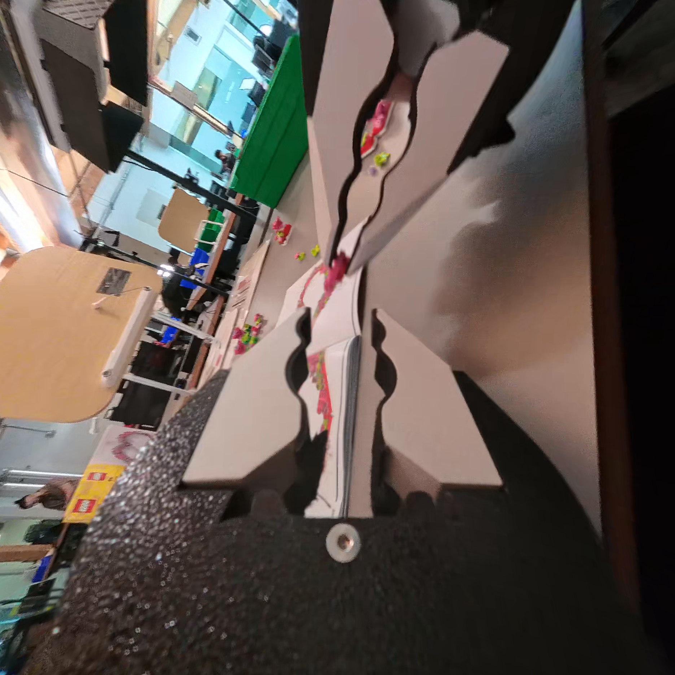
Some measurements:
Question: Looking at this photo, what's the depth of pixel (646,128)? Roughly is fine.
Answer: approx. 11 cm

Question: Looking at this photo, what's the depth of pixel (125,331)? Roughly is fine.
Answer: approx. 53 cm

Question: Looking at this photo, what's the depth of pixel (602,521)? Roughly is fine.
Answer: approx. 8 cm

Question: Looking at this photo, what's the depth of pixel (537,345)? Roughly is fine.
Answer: approx. 12 cm

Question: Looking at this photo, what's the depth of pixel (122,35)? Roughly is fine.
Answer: approx. 57 cm

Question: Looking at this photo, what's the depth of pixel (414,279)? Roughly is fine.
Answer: approx. 19 cm

